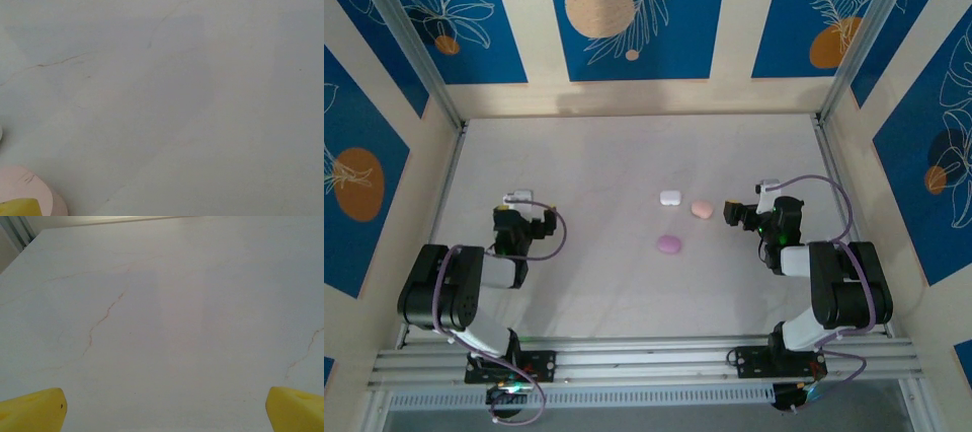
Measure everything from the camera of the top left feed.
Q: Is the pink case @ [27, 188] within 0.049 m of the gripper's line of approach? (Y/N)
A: N
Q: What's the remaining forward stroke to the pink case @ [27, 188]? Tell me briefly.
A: The approach-axis offset between the TCP and the pink case @ [27, 188] is 0.057 m.
